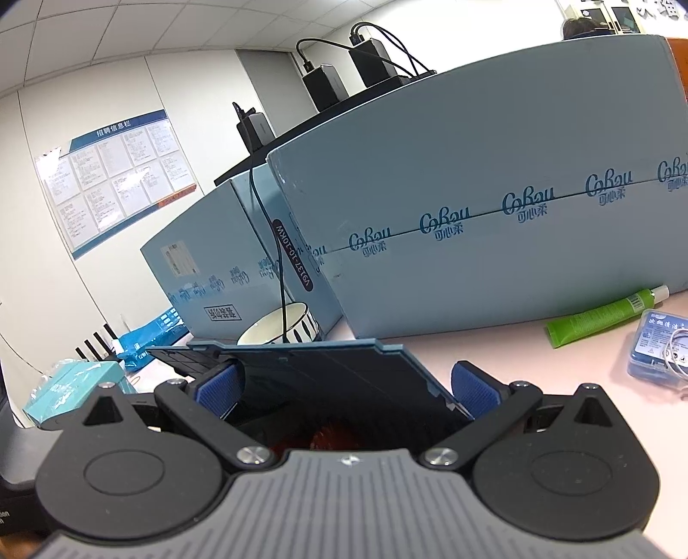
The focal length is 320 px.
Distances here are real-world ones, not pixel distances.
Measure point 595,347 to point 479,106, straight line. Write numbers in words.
Ten inches.
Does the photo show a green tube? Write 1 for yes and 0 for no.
1
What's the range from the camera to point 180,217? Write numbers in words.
Nineteen inches.
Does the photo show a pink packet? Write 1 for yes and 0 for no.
0
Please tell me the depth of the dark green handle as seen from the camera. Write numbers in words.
Can't see any dark green handle.
